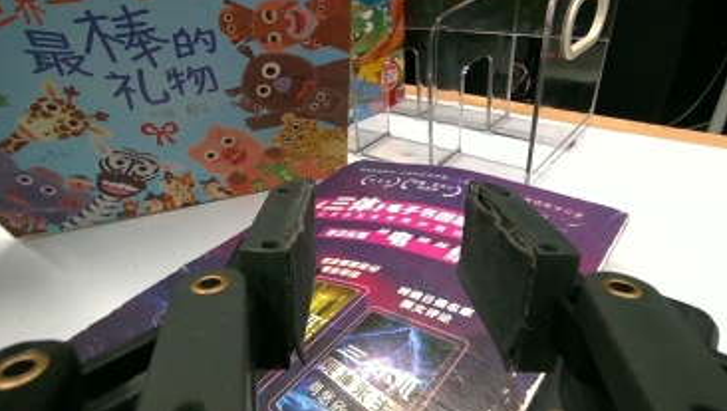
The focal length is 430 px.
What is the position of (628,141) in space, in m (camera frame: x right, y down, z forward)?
(0.230, -0.055, 0.377)

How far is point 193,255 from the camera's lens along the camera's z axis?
0.966 feet

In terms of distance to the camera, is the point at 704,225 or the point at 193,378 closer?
the point at 193,378

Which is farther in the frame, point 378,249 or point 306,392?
point 378,249

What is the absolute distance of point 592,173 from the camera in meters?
0.34

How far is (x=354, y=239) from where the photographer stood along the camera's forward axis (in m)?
0.23

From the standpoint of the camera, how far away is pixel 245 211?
337 mm

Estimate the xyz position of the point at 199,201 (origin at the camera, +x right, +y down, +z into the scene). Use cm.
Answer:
(-13.4, -0.3, 34.9)

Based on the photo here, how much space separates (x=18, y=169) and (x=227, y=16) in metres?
0.18

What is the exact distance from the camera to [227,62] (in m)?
0.28

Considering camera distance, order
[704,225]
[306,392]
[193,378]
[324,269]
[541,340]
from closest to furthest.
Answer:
[193,378], [541,340], [306,392], [324,269], [704,225]

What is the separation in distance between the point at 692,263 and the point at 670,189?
85 millimetres

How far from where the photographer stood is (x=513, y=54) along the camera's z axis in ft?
1.35

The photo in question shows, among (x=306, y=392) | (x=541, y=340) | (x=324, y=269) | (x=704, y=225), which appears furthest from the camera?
(x=704, y=225)

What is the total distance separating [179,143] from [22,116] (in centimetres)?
9.5

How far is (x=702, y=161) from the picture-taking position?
33.9 centimetres

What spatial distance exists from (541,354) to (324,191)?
0.20 metres

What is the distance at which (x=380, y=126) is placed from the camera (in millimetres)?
442

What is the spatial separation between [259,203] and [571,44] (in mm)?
254

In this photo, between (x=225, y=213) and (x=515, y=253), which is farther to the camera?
(x=225, y=213)

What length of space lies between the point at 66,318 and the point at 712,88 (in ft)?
6.64

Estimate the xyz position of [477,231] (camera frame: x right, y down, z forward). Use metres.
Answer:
(0.027, 0.006, 0.103)

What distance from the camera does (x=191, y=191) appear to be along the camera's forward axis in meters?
0.34
